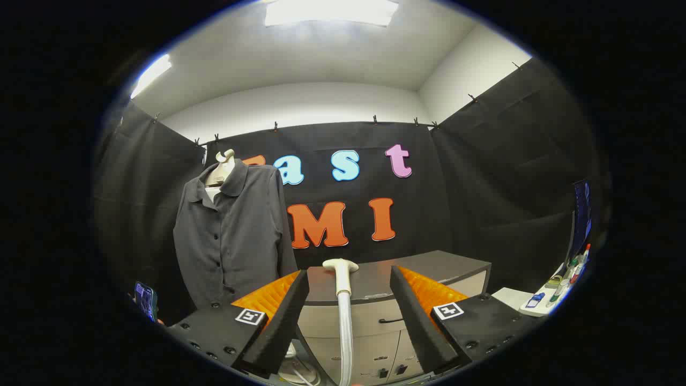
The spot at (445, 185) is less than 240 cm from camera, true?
Yes.
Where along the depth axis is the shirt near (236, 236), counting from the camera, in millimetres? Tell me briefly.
The range from the camera to the shirt near (236, 236) is 432 mm.
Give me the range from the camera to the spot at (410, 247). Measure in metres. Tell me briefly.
Looking through the camera, the spot at (410, 247) is about 1.161 m away.
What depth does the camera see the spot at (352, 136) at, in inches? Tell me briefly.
The depth of the spot at (352, 136) is 51.5 in.
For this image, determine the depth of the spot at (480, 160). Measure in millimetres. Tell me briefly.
The depth of the spot at (480, 160) is 920 mm.
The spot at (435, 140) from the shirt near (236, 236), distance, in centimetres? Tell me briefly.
Measured in 3D, the distance from the spot at (435, 140) to the shirt near (236, 236) is 165.9 cm.
